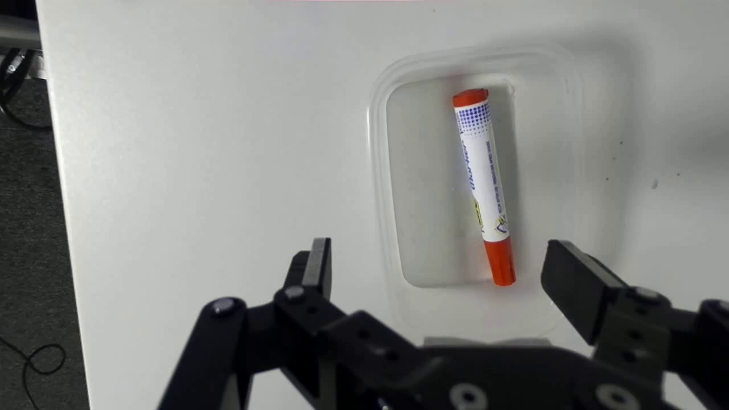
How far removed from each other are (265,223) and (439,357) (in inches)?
8.21

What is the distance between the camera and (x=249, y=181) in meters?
0.269

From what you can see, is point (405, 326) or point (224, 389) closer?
point (224, 389)

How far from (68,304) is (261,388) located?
1.053 m

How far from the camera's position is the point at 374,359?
86 mm

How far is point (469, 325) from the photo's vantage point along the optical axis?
31.0cm

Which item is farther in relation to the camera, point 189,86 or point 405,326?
point 405,326

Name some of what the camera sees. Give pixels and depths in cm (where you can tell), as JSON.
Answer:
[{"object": "marker", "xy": [485, 185], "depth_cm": 25.8}, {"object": "clear plastic bowl", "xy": [426, 194]}]

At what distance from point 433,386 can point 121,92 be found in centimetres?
25.6

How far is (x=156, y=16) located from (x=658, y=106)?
1.021 ft

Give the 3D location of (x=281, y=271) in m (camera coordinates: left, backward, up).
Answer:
(0.059, -0.290, -0.044)

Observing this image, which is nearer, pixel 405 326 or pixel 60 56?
pixel 60 56

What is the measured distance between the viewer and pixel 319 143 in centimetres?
26.4

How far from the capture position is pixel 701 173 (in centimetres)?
28.4

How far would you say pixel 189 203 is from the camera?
0.272m

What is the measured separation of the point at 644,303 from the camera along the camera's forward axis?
0.377 ft

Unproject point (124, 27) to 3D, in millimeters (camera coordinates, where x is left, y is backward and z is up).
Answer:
(138, -239, 104)

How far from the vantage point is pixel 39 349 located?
1.125 m
